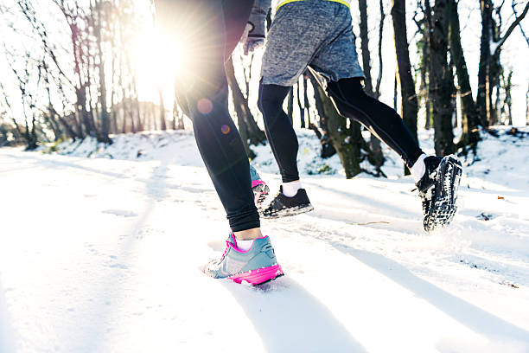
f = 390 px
1. Let me know the length of the black running shoe @ (439, 190).
0.29 metres
2. Give me the range from the camera to the black running shoe @ (439, 190).
1.49 metres
3. Along the viewing direction, how far away is the pink and grey running shoe @ (246, 263)?
1.17 metres
